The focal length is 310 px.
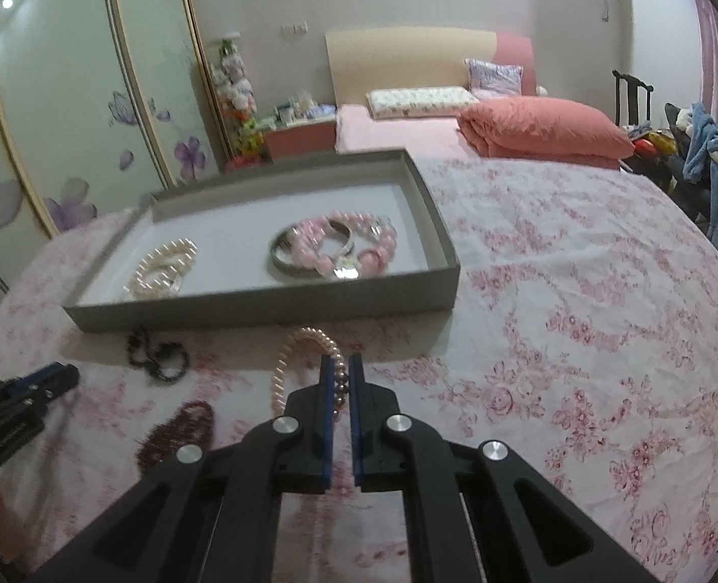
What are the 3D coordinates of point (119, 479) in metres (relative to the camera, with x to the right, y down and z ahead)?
(-0.139, 0.113, 0.117)

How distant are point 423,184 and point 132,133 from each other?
154.2 centimetres

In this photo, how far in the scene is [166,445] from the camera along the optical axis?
13.1cm

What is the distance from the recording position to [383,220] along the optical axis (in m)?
0.255

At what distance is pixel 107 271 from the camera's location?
0.252 metres

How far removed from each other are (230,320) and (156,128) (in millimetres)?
1653

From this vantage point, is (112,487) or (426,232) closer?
(112,487)

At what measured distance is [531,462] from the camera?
115mm

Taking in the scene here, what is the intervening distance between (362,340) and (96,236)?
0.469m

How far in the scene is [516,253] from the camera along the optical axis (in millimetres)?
223

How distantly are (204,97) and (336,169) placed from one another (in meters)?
2.104

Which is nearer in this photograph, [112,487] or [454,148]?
[112,487]

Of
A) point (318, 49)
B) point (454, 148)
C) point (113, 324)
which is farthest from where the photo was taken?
point (318, 49)

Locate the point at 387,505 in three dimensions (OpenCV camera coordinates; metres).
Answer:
(0.014, 0.094, 0.113)

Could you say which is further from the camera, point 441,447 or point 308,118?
point 308,118

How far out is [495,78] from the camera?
1.582 metres

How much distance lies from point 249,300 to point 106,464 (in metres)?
0.148

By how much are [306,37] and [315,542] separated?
7.725ft

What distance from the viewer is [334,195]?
313mm

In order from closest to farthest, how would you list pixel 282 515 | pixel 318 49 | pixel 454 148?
pixel 282 515
pixel 454 148
pixel 318 49

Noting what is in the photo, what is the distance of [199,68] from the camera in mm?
1540

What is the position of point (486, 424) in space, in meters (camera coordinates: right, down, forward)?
(0.063, 0.066, 0.135)

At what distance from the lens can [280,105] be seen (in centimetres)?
187.6
